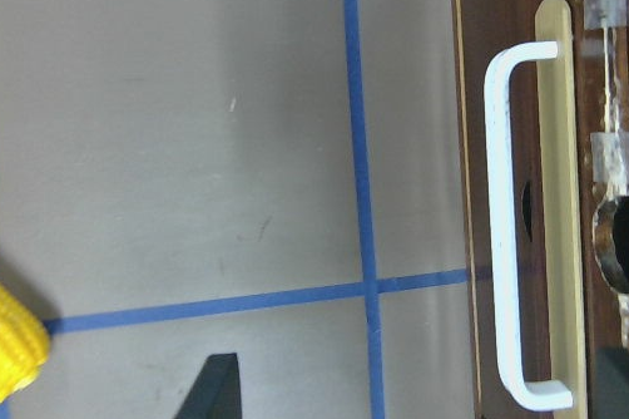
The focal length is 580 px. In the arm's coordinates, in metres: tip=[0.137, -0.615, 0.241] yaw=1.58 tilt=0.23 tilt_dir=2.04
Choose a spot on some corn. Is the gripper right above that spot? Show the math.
Corn: at (6, 343)
Where the gripper would land: (315, 235)
Offset right in the image ~ -0.181 m
Offset up in the image ~ -0.046 m
Image right, in the arm's axes = (cos(yaw), sin(yaw)) = (cos(1.58), sin(1.58)) = (-0.009, 1.000)
Image up, in the arm's axes = (-sin(yaw), cos(yaw)) = (-1.000, -0.009)
Move = offset right * image right + offset up * image up = -0.181 * (-0.009, 1.000) + (-0.046) * (-1.000, -0.009) = (0.048, -0.181) m
Target = tip + move = (0.137, -0.615) + (0.048, -0.181) = (0.185, -0.796) m
Distance to move = sqrt(0.048**2 + (-0.181)**2) = 0.187 m
Lined up (within 0.02 m)? 0.187 >= 0.02, so no
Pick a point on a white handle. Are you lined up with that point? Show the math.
White handle: at (549, 395)
Where the gripper would land: (315, 235)
Offset right in the image ~ 0.084 m
Offset up in the image ~ -0.051 m
Image right, in the arm's axes = (cos(yaw), sin(yaw)) = (cos(1.58), sin(1.58)) = (-0.009, 1.000)
Image up, in the arm's axes = (-sin(yaw), cos(yaw)) = (-1.000, -0.009)
Move = offset right * image right + offset up * image up = 0.084 * (-0.009, 1.000) + (-0.051) * (-1.000, -0.009) = (0.050, 0.084) m
Target = tip + move = (0.137, -0.615) + (0.050, 0.084) = (0.187, -0.531) m
Distance to move = sqrt(0.050**2 + 0.084**2) = 0.098 m
Lined up (within 0.02 m)? 0.098 >= 0.02, so no
